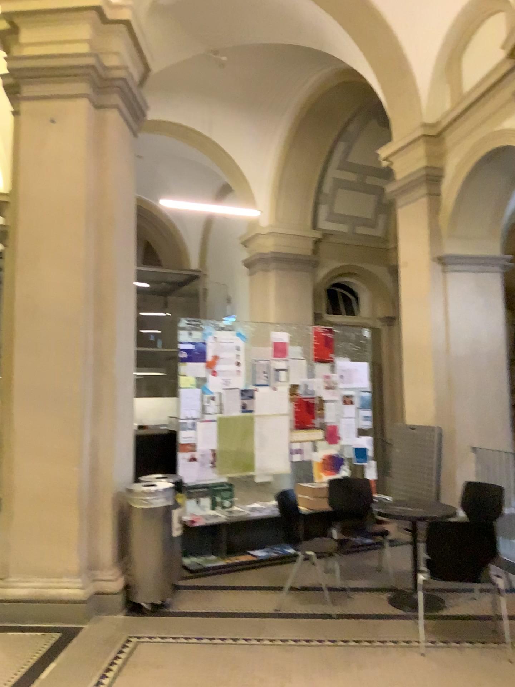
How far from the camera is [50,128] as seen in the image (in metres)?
4.52

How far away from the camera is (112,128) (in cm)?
477

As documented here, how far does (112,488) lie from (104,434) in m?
0.45

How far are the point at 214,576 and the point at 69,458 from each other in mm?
1637

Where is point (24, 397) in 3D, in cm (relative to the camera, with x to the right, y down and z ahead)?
(-177, 42, 432)

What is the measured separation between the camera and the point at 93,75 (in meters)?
4.59

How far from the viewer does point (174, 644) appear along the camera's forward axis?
369cm

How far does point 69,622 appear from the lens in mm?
4008

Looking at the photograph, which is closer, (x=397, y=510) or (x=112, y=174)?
(x=397, y=510)

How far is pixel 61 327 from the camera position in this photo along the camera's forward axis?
14.3ft

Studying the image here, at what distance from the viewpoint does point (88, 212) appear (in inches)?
176

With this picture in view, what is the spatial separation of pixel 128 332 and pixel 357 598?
2814 millimetres

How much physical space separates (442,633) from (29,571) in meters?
2.95

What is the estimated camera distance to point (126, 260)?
4879mm

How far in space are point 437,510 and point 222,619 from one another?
1.75 metres

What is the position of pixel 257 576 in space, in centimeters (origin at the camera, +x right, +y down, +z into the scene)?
(-1, 200, 485)

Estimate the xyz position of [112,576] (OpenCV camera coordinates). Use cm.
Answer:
(-112, 181, 439)

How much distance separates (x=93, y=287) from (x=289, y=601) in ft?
9.37

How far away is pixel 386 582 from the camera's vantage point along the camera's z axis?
4.62 metres
